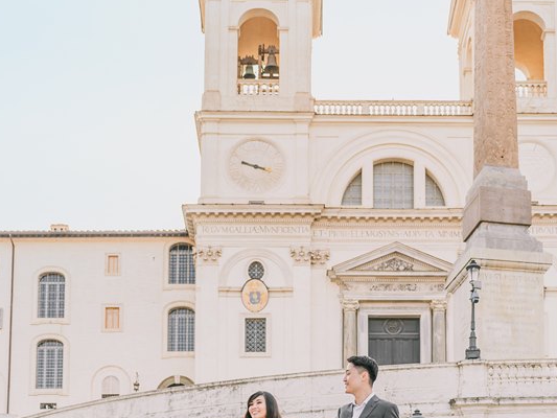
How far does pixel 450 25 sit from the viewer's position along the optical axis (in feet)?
201

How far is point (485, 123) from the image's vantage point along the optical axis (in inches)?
1491

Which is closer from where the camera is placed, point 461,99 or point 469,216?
point 469,216

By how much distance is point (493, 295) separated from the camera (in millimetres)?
35939

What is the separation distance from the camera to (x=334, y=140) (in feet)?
173

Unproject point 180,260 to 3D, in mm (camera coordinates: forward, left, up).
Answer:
(55980, 3415, -1803)

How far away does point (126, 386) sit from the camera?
2151 inches

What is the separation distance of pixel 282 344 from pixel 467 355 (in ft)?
58.9

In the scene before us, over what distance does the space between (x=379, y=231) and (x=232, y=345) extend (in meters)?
6.07

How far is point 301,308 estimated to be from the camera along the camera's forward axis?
1986 inches

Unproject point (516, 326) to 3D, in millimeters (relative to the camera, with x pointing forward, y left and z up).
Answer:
(35709, -5342, -2634)

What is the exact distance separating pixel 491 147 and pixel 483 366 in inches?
283

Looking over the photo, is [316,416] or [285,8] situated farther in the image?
[285,8]

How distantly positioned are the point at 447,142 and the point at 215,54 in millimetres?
8232

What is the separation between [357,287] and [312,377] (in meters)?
17.6

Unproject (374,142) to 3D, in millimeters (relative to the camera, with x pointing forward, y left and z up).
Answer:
(53036, -3183, 2196)

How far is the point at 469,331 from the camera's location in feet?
115

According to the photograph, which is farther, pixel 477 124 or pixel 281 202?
pixel 281 202

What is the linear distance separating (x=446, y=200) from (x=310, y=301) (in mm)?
5799

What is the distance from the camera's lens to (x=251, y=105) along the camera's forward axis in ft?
174

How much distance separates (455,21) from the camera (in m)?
60.7
